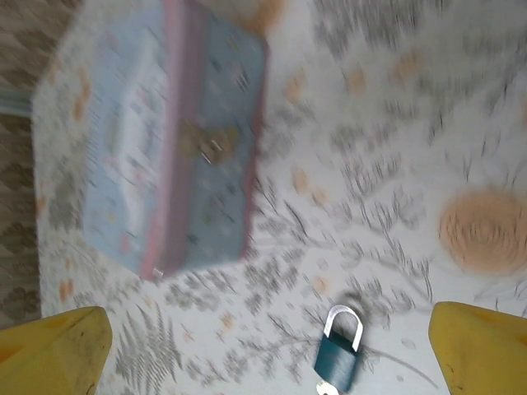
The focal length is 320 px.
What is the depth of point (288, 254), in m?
0.22
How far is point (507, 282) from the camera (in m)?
0.14
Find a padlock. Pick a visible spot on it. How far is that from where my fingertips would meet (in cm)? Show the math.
Where the fingertips would meet: at (270, 319), depth ≈ 9.3 cm
Padlock: at (338, 357), depth ≈ 17.9 cm
Forward = object depth - fingertip depth = 17.9 - 9.3 = 8.6 cm
Right of the fingertips ≈ 3.9 cm
Down from the fingertips ≈ 5.4 cm
Straight-line distance = sqrt(forward^2 + right^2 + down^2) = sqrt(8.6^2 + 3.9^2 + 5.4^2) = 10.9 cm
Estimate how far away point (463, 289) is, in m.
0.15
